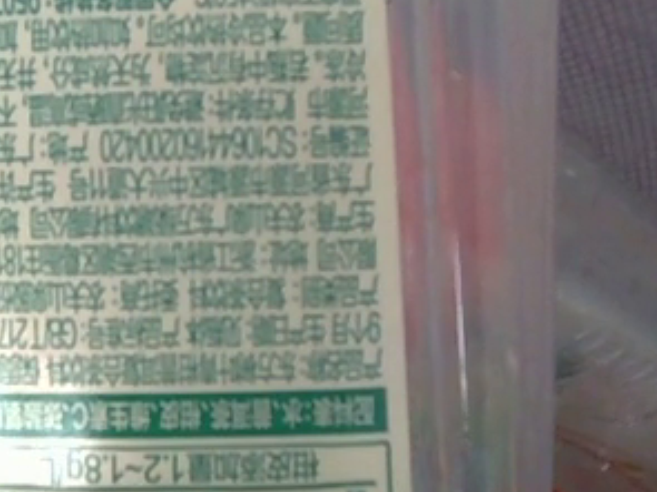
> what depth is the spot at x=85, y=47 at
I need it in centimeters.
6.8 centimeters.
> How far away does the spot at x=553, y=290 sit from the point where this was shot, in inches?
9.8 inches.
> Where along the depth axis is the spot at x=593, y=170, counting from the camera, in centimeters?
27.5 centimeters.
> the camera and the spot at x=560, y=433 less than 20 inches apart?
Yes.
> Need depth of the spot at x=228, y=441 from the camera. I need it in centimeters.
6.6 centimeters.
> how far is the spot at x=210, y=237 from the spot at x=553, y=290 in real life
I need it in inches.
7.6 inches.
